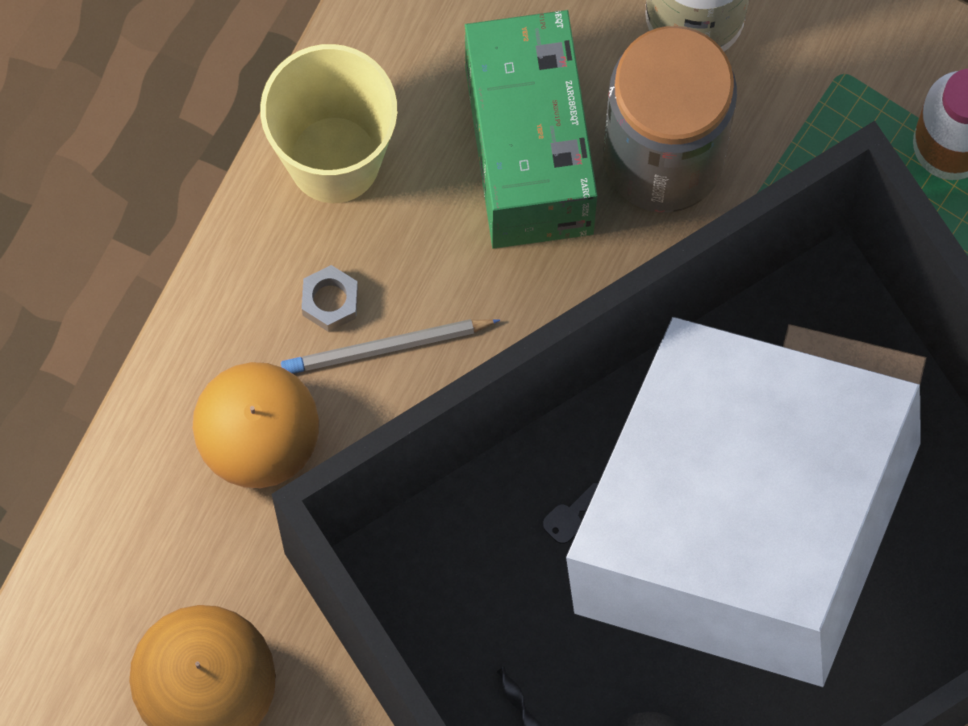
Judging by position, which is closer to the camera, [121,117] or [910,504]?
[910,504]

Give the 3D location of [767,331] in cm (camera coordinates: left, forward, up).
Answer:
(-16.9, 261.5, 1.9)

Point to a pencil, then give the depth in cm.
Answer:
(385, 345), 260.8 cm

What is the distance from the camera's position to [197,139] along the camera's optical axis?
3495 millimetres

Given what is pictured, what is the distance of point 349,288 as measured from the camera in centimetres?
260.8

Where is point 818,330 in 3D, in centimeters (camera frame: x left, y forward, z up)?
(-19.9, 261.5, 1.9)

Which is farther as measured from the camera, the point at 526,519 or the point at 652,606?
the point at 526,519

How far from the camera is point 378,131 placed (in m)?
2.61

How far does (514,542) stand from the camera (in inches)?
101.76

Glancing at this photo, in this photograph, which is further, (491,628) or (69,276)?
(69,276)

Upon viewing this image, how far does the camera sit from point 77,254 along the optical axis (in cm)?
347.3

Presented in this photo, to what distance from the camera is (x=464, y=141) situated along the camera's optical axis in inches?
104.21

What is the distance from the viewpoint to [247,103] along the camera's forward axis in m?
3.50

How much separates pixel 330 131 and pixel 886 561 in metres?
0.42

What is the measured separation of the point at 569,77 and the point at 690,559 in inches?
13.11

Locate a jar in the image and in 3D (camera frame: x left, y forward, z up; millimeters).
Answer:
(669, 118), at (-105, 2492, 139)

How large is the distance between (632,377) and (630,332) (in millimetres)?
77

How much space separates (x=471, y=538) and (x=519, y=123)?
9.69 inches

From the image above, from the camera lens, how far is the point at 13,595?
258.1 centimetres
